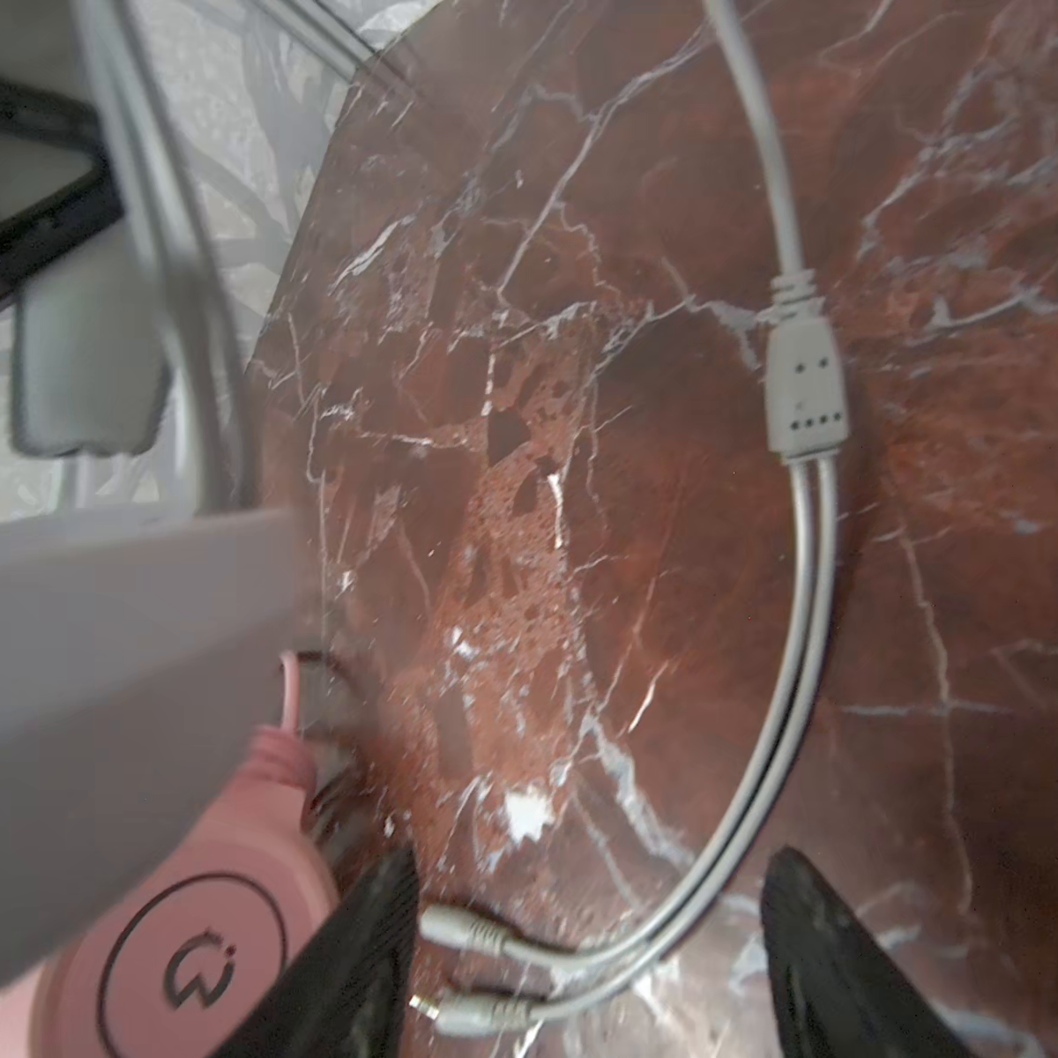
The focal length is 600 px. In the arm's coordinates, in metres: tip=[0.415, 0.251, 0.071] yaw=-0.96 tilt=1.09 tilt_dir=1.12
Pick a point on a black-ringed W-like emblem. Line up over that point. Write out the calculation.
Black-ringed W-like emblem: pixel (176, 994)
Going straight down, the gripper lands at: (744, 855)
Error right in the picture ≈ -0.169 m
Error up in the picture ≈ -0.039 m
Picture right, in the arm's axes = (cos(yaw), sin(yaw)) = (cos(-0.96), sin(-0.96)) = (0.574, -0.819)
Picture up, in the arm's axes = (-sin(yaw), cos(yaw)) = (0.819, 0.574)
Move = error right × picture right + error up × picture up = -0.169 × (0.574, -0.819) + (-0.039) × (0.819, 0.574) = (-0.129, 0.116) m
Target = tip + move = (0.415, 0.251) + (-0.129, 0.116) = (0.286, 0.367) m
Length of the move = √((-0.129)² + 0.116²) = 0.173 m
Lined up before the move (within 0.02 m)? 0.173 ≥ 0.02, so no
